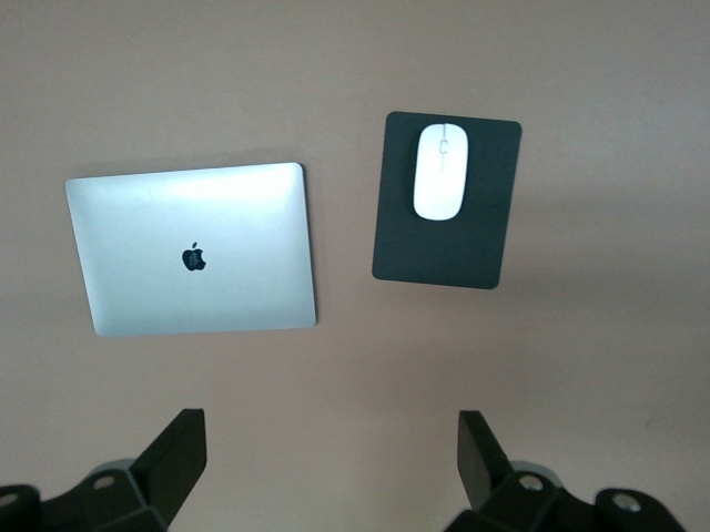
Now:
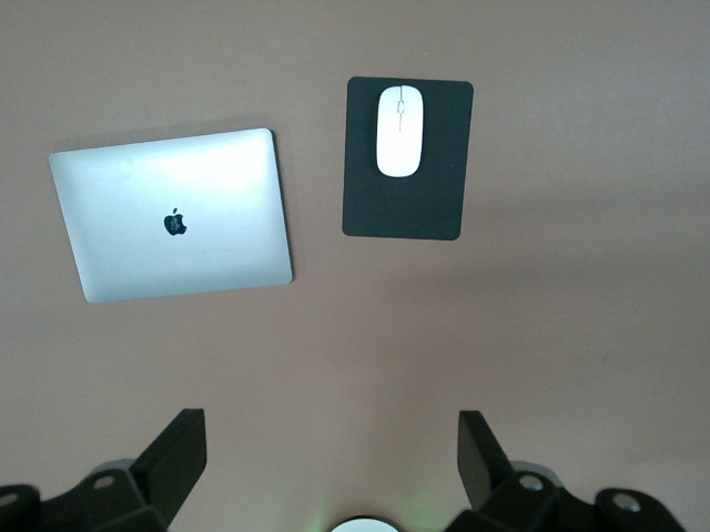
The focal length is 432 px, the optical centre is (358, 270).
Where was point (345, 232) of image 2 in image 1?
[375, 275]
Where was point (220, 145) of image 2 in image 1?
[246, 179]
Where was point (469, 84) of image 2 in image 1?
[518, 124]
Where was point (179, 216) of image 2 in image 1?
[198, 251]
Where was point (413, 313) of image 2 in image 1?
[443, 363]
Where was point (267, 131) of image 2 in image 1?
[298, 165]
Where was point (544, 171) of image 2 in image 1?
[594, 220]
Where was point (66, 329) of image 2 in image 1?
[73, 362]
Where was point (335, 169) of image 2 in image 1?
[368, 208]
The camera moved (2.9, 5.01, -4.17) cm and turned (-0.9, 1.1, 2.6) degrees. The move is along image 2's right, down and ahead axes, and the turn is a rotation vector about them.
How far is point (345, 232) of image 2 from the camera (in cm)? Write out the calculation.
Same point in image 1: (375, 275)
Lens distortion: small
Corrected for the turn = (375, 275) rotated by (0.9, -1.1, -2.6) degrees = (367, 268)
Disparity in y = 268 - 232 = 36 px
Pixels from centre = 268 - 270 = -2 px
Depth = (focal length * move down - pixels from centre * move ahead) / disparity = (432 * 5.01 - (-2) * (-4.17)) / 36 = (2164.32 - 8.34) / 36 = 2155.98 / 36 = 59.9 cm
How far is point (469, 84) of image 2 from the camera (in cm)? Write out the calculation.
Same point in image 1: (518, 124)
Lens distortion: small
Corrected for the turn = (518, 124) rotated by (0.9, -1.1, -2.6) degrees = (503, 110)
Disparity in x = 503 - 469 = 34 px
Pixels from centre = 503 - 358 = 145 px
Depth = (focal length * move right - pixels from centre * move ahead) / disparity = (432 * 2.9 - 145 * (-4.17)) / 34 = (1252.8 - (-604.65)) / 34 = 1857.45 / 34 = 54.6 cm
